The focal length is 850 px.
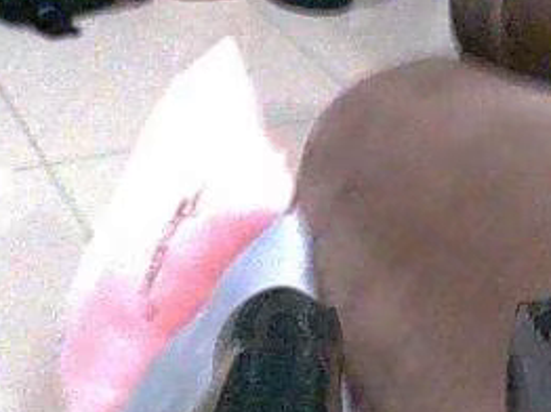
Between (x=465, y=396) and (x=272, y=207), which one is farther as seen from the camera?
(x=272, y=207)

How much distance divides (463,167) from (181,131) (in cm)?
24.0

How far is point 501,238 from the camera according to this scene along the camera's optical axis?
0.526m

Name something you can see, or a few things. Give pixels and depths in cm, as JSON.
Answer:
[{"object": "pillow", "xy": [186, 274], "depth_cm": 65.3}]

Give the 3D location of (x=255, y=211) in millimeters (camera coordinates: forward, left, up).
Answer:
(612, 13, -5)

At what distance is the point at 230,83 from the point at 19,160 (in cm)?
54.2

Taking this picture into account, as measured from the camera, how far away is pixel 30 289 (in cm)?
100.6

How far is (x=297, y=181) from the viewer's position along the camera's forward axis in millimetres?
641

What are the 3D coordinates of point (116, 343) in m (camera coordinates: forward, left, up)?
(0.725, 0.132, -0.117)

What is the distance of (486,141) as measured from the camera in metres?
0.624

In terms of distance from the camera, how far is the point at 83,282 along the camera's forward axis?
0.797 m

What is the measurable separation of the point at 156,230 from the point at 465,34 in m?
0.337

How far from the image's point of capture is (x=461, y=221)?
1.781 feet

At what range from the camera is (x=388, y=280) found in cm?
51.3

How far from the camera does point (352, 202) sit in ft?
1.901

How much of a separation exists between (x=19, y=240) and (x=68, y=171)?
0.522 ft
